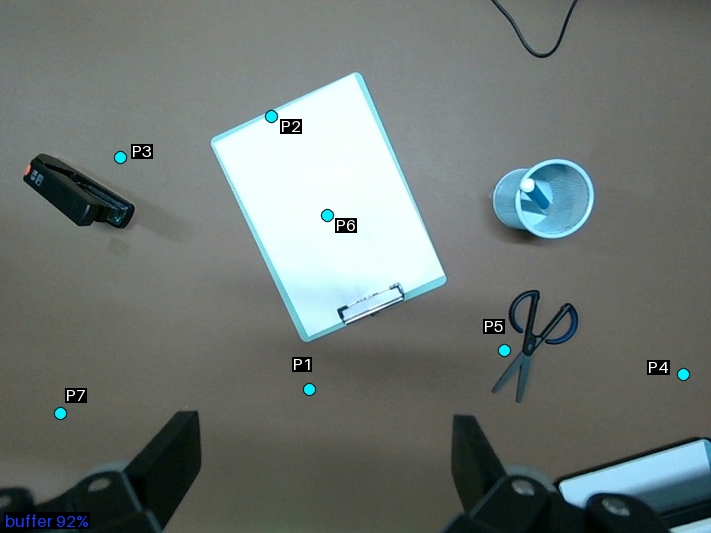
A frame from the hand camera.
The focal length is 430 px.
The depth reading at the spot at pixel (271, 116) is 57.6 cm.
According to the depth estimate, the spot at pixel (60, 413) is 63.6 cm from the camera.
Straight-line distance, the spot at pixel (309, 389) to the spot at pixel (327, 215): 25.1 cm.
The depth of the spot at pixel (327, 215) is 59.1 cm.
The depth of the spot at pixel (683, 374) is 61.0 cm.
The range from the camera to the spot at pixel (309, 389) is 62.4 cm.
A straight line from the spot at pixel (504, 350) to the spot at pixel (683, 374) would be 26.0 cm long.
